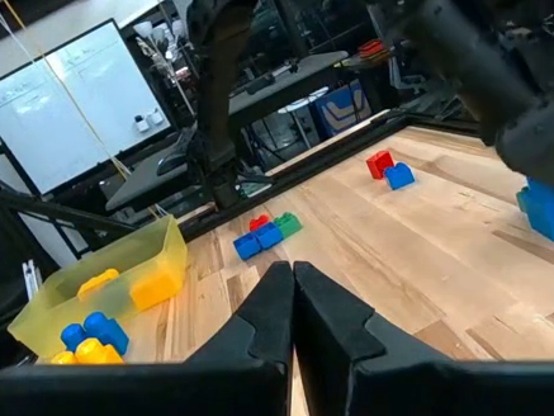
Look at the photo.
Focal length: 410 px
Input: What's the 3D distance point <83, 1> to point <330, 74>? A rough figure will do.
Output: Around 314 cm, point to point.
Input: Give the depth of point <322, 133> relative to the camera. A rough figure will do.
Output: The camera is 346 cm from point <322, 133>.
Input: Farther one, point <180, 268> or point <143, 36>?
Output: I think point <143, 36>.
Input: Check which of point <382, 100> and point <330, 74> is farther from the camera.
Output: I think point <382, 100>.
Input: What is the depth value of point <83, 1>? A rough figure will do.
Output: It's 333 cm away.
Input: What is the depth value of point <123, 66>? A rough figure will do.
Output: 325 cm from the camera.
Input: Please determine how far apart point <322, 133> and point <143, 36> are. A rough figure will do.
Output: Roughly 174 cm.
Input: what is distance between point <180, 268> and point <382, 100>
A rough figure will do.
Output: They're about 275 cm apart.
